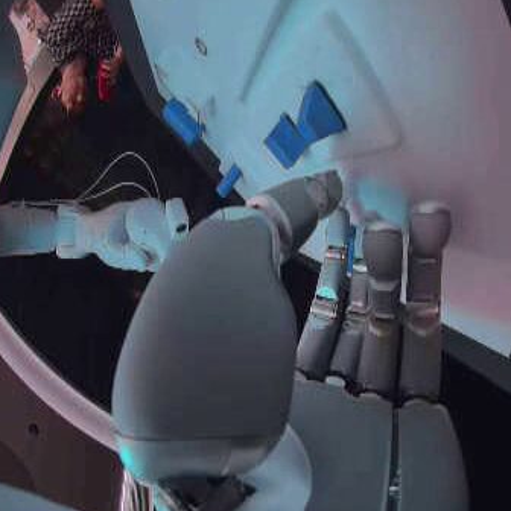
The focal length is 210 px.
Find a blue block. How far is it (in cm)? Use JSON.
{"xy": [318, 117], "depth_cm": 8.4}
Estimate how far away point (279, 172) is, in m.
0.20
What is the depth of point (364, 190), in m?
0.13
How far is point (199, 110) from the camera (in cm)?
17.6
